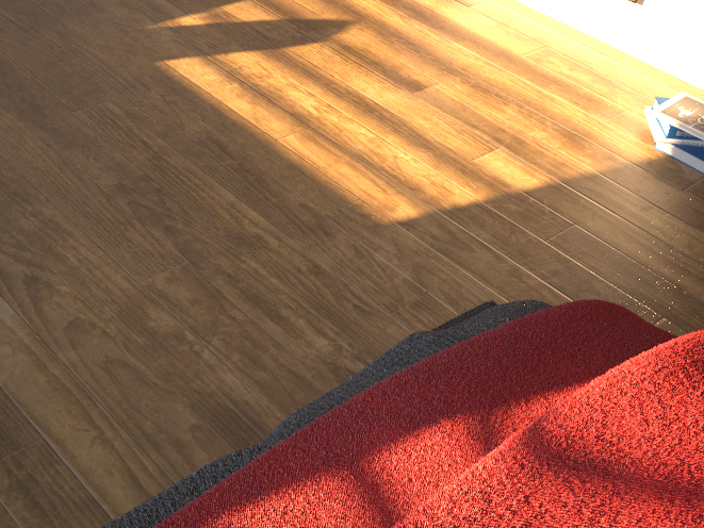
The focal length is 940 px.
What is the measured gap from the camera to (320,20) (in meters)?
2.94

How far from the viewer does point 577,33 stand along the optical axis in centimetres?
302

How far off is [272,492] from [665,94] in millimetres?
2208

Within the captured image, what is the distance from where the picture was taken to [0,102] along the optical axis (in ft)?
7.93

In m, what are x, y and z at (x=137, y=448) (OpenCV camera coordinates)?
(-0.36, 0.31, 1.58)

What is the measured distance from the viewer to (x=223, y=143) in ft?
7.71

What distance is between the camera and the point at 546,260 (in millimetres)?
2075

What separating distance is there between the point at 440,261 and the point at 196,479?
43.3 inches

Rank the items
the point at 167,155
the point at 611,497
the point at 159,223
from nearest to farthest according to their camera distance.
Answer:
the point at 611,497, the point at 159,223, the point at 167,155

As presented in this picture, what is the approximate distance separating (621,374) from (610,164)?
5.19 ft

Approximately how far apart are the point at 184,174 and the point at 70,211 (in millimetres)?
282

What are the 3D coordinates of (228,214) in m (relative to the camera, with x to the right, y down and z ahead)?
(-0.27, -0.11, 2.12)

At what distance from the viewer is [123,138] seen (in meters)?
2.33

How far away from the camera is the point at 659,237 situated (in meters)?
2.17

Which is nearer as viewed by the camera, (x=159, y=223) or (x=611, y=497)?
(x=611, y=497)

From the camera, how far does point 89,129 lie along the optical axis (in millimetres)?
2353

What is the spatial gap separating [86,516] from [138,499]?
82mm

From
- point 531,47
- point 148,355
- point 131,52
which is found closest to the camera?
point 148,355

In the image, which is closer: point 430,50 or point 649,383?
point 649,383

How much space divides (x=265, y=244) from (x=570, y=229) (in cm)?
70

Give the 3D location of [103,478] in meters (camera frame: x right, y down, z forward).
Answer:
(-0.40, 0.35, 1.53)

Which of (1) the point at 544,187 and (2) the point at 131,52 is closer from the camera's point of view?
(1) the point at 544,187

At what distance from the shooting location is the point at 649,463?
83cm
